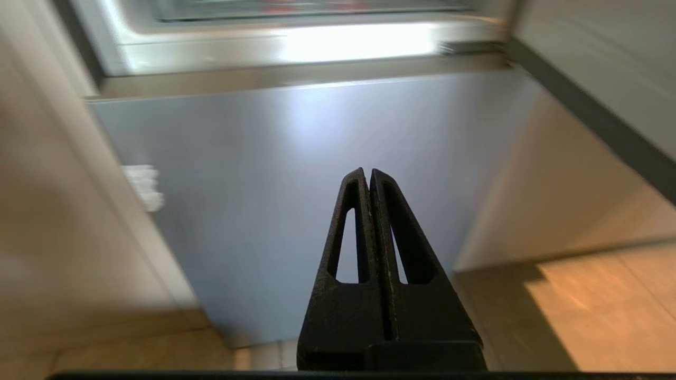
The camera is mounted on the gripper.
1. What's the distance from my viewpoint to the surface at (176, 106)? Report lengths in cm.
Roughly 42.3 centimeters from the viewpoint.
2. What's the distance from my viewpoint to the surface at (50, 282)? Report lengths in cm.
Roughly 72.7 centimeters from the viewpoint.
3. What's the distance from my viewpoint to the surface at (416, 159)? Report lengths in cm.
Roughly 57.4 centimeters from the viewpoint.
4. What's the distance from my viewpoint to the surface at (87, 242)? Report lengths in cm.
Roughly 66.9 centimeters from the viewpoint.
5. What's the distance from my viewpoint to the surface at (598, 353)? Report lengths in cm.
Roughly 95.2 centimeters from the viewpoint.
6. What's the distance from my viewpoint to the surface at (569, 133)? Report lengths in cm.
Roughly 71.4 centimeters from the viewpoint.
